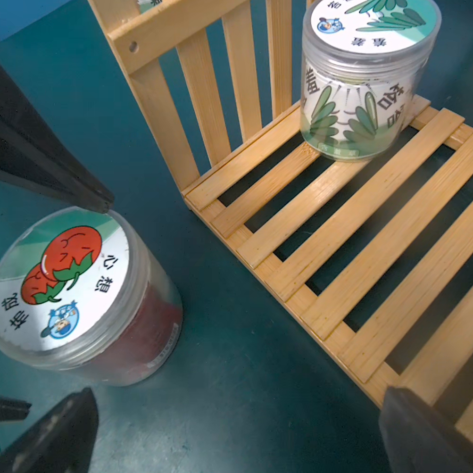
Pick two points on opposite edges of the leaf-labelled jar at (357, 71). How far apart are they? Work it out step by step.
Physical size ≈ 7.7 cm
Edges: (302, 70), (421, 73)
Apparent size = √((421 - 302)² + (73 - 70)²) = 119 px
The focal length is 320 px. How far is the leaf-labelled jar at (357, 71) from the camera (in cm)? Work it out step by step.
Distance = focal length × physical size / apparent size = 320 × 7.7 / 119 = 20.7 cm
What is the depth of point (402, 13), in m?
0.206
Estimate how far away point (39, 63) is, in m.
0.447
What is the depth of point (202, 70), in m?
0.208
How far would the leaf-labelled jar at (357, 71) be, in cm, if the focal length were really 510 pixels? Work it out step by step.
Distance = focal length × physical size / apparent size = 510 × 7.7 / 119 = 33.0 cm
